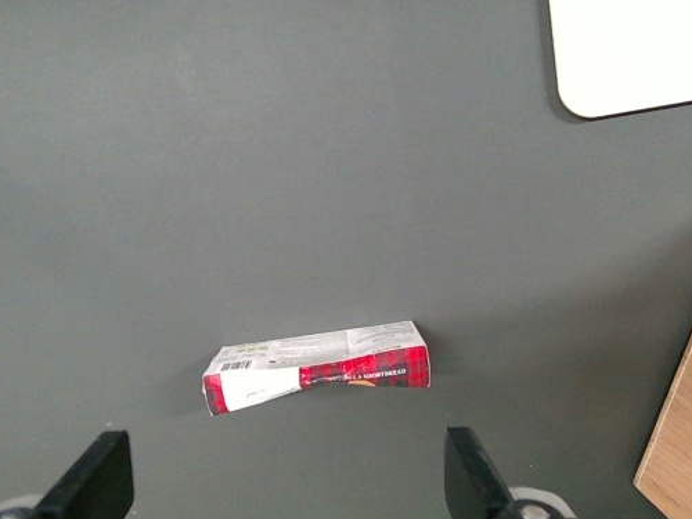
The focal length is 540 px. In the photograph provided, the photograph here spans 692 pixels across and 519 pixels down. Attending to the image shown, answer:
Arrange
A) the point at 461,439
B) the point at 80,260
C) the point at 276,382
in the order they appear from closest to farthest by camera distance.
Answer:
1. the point at 461,439
2. the point at 276,382
3. the point at 80,260

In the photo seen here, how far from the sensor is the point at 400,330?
1.825 ft

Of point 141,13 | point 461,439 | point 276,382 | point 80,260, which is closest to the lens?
point 461,439

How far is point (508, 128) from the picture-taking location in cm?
56.3

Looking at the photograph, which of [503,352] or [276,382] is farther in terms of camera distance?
[503,352]

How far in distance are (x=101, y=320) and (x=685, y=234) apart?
25.12 inches

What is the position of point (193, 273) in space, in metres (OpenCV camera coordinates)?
(-0.166, 0.015, 0.574)

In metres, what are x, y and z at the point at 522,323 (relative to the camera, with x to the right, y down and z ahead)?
(0.192, 0.070, 0.594)

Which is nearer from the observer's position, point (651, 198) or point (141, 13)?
point (141, 13)

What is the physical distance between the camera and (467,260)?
0.582 meters

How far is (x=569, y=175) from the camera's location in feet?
1.877

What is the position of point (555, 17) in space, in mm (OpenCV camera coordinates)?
(210, -244, 547)

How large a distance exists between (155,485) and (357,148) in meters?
0.445

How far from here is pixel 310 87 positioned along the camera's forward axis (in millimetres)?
550

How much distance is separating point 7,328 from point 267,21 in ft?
1.428

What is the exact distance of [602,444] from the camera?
618 mm

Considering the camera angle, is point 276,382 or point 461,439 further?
point 276,382

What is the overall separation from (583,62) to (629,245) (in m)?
0.197

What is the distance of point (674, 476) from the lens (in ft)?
1.836

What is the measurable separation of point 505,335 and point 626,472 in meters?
0.219

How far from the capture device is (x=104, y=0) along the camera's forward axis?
53.0cm

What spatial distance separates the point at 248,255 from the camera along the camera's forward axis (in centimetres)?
57.3

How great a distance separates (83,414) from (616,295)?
60.6cm
